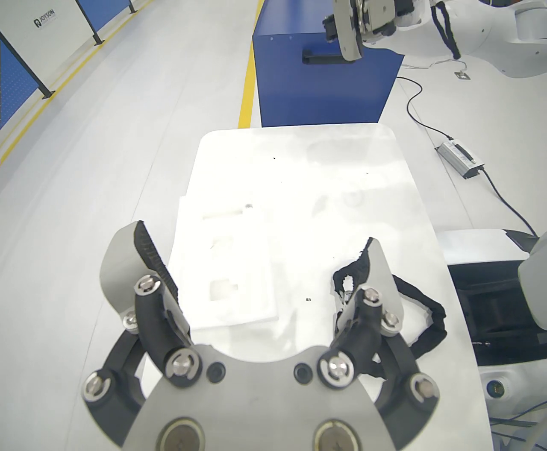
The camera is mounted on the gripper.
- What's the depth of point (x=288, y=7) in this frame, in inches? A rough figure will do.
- Roughly 24 in.
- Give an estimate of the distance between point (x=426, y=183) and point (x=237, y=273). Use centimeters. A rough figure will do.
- It's about 137 cm.
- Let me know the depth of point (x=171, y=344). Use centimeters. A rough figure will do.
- It's roughly 7 cm from the lens.
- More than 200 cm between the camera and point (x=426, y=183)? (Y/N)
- N
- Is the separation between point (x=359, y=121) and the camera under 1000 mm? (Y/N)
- Y
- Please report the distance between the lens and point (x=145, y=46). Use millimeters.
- Depth: 2594 mm.
